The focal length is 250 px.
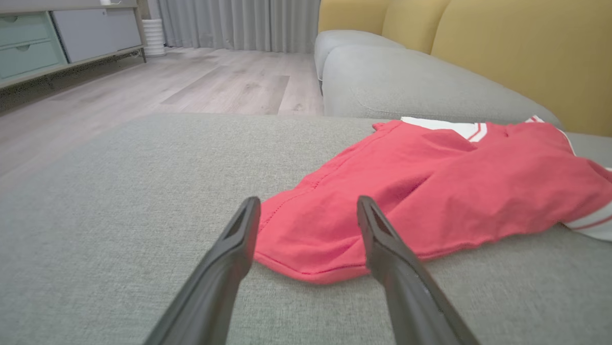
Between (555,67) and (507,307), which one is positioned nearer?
(507,307)

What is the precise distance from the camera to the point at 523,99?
683 mm

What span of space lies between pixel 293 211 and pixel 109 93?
2.03m

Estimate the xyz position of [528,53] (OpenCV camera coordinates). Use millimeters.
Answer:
(719, -387, 790)

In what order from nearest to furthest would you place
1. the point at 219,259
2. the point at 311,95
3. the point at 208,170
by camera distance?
the point at 219,259 < the point at 208,170 < the point at 311,95

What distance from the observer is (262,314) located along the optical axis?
0.14 metres

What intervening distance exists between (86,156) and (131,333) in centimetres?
25.5

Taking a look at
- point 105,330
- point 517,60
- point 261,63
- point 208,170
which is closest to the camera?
point 105,330

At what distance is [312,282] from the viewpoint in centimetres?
15.0

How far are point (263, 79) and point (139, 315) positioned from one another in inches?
85.88

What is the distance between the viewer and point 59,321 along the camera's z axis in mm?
133

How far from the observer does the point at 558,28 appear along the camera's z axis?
0.69 m

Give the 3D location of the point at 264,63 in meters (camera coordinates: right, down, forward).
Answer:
(-0.443, -1.158, 2.698)

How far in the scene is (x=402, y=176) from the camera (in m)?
0.21

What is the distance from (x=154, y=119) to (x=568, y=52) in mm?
1020

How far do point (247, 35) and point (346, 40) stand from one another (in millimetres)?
2166

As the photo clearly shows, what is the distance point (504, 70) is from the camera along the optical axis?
2.902 feet

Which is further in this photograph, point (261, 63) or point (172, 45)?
point (172, 45)

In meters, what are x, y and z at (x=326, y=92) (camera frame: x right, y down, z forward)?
(0.095, -0.369, 1.178)

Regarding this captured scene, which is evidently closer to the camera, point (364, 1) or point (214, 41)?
point (364, 1)

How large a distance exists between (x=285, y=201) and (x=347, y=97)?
592 mm

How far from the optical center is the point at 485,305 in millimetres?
146

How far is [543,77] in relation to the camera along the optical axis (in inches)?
28.52
